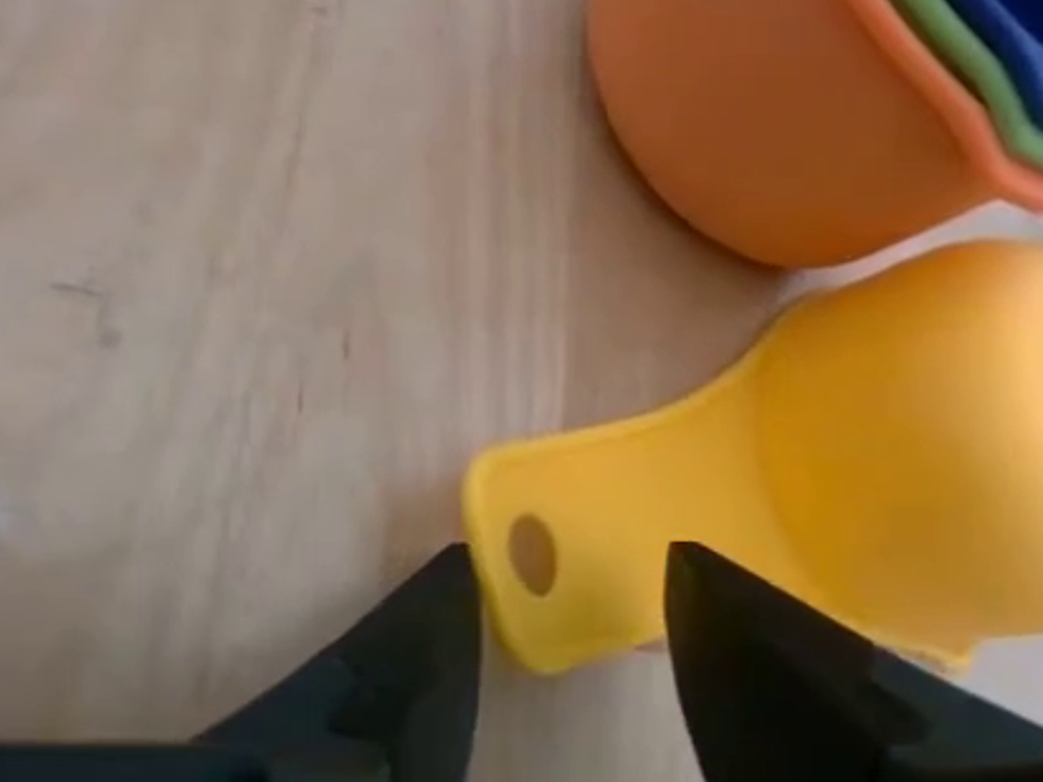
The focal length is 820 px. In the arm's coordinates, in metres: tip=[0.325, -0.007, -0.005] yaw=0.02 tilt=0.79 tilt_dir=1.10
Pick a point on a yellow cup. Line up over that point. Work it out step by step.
Yellow cup: at (930, 456)
Spot straight below the gripper: (568, 573)
Offset right in the picture ~ 0.047 m
Offset up in the picture ~ 0.017 m
Picture right, in the arm's axes = (cos(yaw), sin(yaw)) = (cos(0.02), sin(0.02)) = (1.000, 0.020)
Picture up, in the arm's axes = (-sin(yaw), cos(yaw)) = (-0.020, 1.000)
Move = offset right * picture right + offset up * picture up = 0.047 * (1.000, 0.020) + 0.017 * (-0.020, 1.000) = (0.047, 0.018) m
Target = tip + move = (0.325, -0.007) + (0.047, 0.018) = (0.372, 0.011) m
Length of the move = sqrt(0.047**2 + 0.018**2) = 0.050 m
Lined up before the move (within 0.02 m)? 0.050 >= 0.02, so no
